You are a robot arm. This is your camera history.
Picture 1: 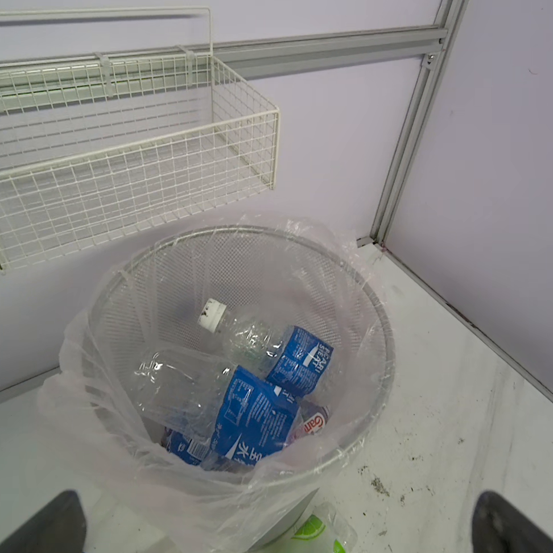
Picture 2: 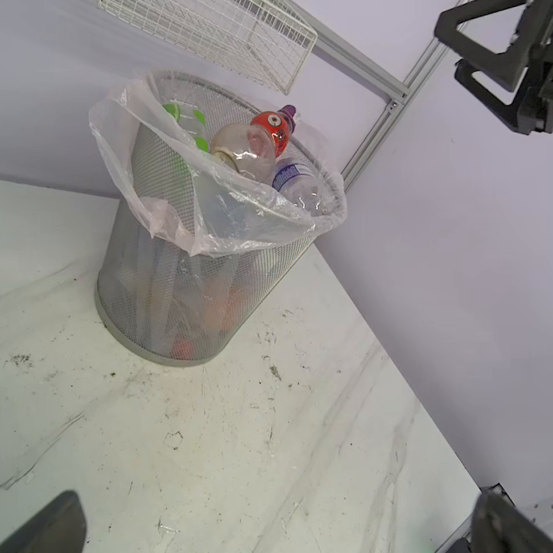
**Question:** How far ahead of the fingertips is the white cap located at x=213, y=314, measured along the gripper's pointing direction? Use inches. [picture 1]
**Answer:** 11.7 inches

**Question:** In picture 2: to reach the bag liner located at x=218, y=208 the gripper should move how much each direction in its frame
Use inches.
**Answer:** 2.0 inches left, 0.1 inches up and 10.5 inches forward

